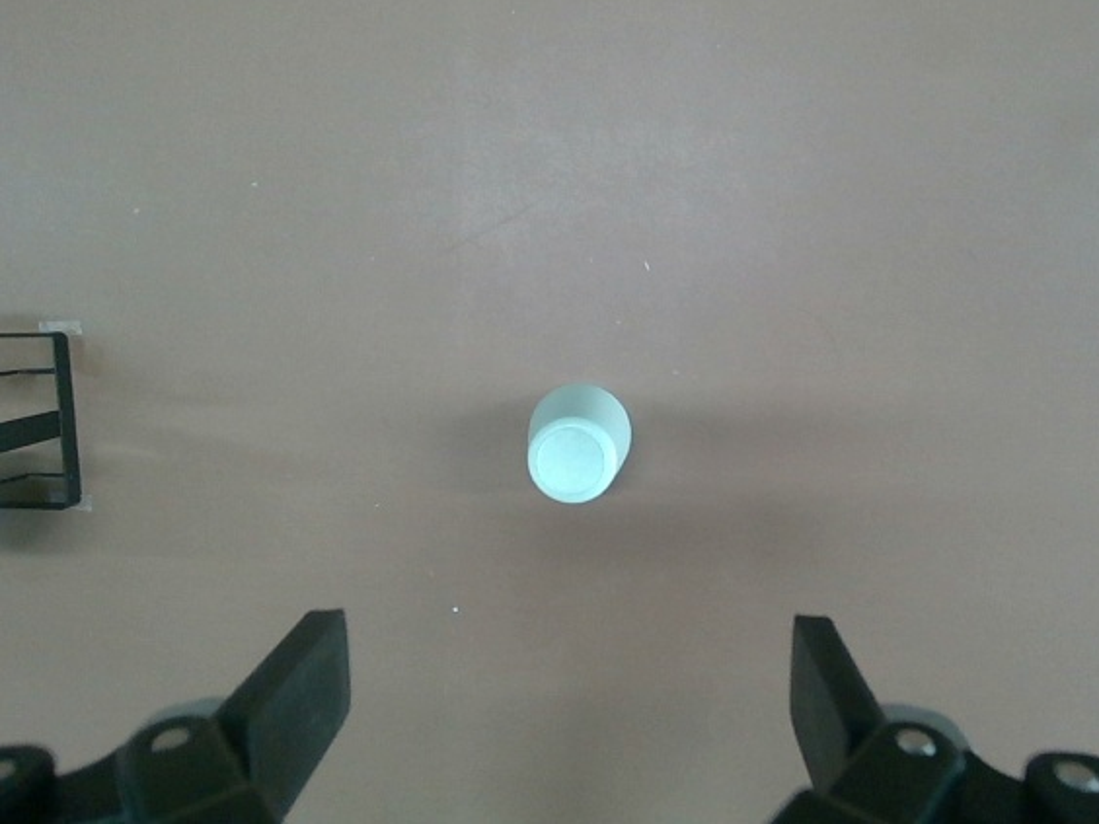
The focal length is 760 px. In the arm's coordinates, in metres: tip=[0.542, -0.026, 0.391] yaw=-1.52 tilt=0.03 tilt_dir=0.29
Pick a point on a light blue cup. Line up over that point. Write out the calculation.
Light blue cup: pixel (577, 429)
Going straight down, the gripper lands at: (612, 396)
Gap right in the image ≈ -0.021 m
Gap up in the image ≈ -0.010 m
Image right, in the arm's axes = (cos(yaw), sin(yaw)) = (cos(-1.52), sin(-1.52)) = (0.051, -0.999)
Image up, in the arm's axes = (-sin(yaw), cos(yaw)) = (0.999, 0.051)
Move = gap right * image right + gap up * image up = -0.021 * (0.051, -0.999) + (-0.010) * (0.999, 0.051) = (-0.011, 0.020) m
New position = tip + move = (0.542, -0.026) + (-0.011, 0.020) = (0.531, -0.006) m
Distance to move = sqrt((-0.011)^2 + 0.020^2) = 0.023 m
Lined up already (within 0.02 m)? 0.023 >= 0.02, so no
